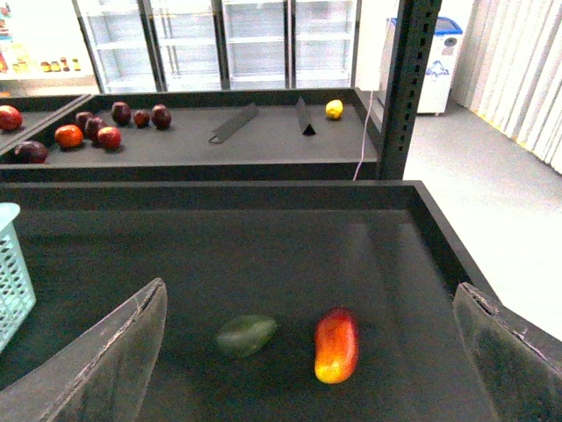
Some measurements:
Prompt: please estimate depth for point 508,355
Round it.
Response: 0.08m

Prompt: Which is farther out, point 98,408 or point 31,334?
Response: Point 31,334

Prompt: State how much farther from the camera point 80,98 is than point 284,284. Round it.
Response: 0.85m

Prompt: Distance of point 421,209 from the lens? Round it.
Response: 0.80m

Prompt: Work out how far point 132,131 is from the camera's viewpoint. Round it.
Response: 1.37m

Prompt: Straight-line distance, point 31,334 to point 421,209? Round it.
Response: 0.79m

